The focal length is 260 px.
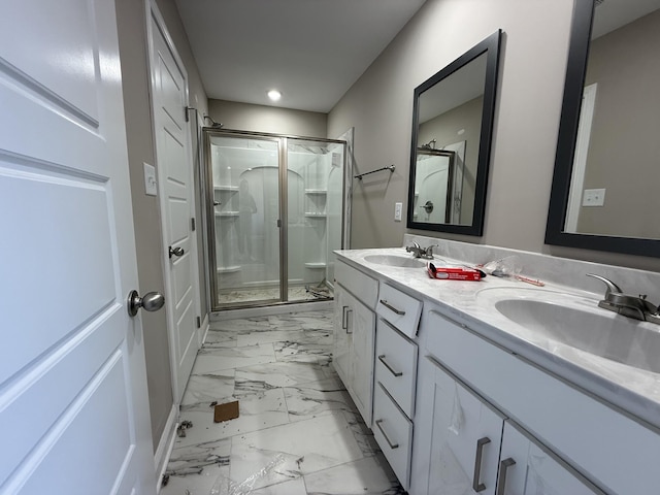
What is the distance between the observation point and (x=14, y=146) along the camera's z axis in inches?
13.5

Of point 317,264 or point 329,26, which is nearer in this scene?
point 329,26

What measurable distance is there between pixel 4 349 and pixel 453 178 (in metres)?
1.66

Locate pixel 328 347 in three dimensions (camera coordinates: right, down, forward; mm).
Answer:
(-13, 845, 2229)

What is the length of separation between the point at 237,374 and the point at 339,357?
2.47 feet

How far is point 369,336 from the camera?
1273 mm

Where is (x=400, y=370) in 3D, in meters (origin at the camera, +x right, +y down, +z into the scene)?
(0.27, 0.48, 1.02)

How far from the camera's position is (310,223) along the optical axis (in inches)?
138

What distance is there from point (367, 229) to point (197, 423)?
1847 millimetres

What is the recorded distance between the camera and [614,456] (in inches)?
16.9

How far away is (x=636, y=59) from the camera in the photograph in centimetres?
78

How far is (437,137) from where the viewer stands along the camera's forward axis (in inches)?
61.2

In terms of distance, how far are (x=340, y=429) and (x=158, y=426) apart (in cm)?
87

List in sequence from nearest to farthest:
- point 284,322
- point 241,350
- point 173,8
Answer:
point 173,8, point 241,350, point 284,322

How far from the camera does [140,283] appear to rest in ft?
3.32

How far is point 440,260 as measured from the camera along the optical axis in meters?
1.48

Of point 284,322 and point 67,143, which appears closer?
point 67,143

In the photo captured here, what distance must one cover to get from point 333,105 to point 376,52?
1.13 m

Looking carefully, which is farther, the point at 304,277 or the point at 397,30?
the point at 304,277

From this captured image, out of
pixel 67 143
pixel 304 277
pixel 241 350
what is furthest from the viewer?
pixel 304 277

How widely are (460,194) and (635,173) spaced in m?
0.67

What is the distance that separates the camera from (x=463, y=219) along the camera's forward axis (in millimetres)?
1398

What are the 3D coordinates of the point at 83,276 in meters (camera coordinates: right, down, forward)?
(-0.47, 0.06, 0.50)
